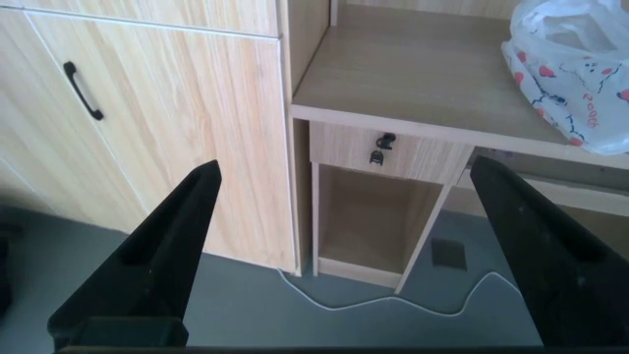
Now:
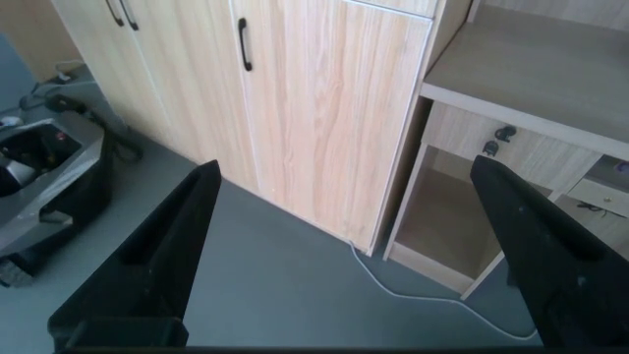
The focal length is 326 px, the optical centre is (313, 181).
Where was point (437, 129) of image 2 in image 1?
[322, 147]
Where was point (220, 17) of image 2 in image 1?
[42, 64]
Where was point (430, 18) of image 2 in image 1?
[276, 37]
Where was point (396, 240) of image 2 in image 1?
[320, 256]
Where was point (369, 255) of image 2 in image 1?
[298, 275]
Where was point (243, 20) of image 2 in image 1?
[69, 64]
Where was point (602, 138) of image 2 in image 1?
[470, 132]
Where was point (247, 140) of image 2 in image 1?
[129, 191]
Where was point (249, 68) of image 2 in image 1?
[98, 116]
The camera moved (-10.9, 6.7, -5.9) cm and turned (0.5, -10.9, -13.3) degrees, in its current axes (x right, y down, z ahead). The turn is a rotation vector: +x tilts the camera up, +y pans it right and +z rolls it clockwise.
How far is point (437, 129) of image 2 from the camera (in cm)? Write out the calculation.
Same point in image 1: (322, 147)
Lens distortion: small
Corrected for the turn = (322, 147) rotated by (-0.5, 10.9, 13.3) degrees = (392, 159)
Shift in x = 392 - 437 = -45 px
Pixels from centre = 392 - 313 = 79 px
Depth = (focal length * move right - pixels from centre * move ahead) / shift = (326 * (-10.9) - 79 * (-5.9)) / (-45) = (-3553.4 - (-466.1)) / (-45) = -3087.3 / (-45) = 68.6 cm
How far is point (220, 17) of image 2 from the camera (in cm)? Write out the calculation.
Same point in image 1: (42, 64)
Lens distortion: small
Corrected for the turn = (42, 64) rotated by (-0.5, 10.9, 13.3) degrees = (162, 35)
Shift in x = 162 - 220 = -58 px
Pixels from centre = 162 - 313 = -151 px
Depth = (focal length * move right - pixels from centre * move ahead) / shift = (326 * (-10.9) - (-151) * (-5.9)) / (-58) = (-3553.4 - 890.9) / (-58) = -4444.3 / (-58) = 76.6 cm
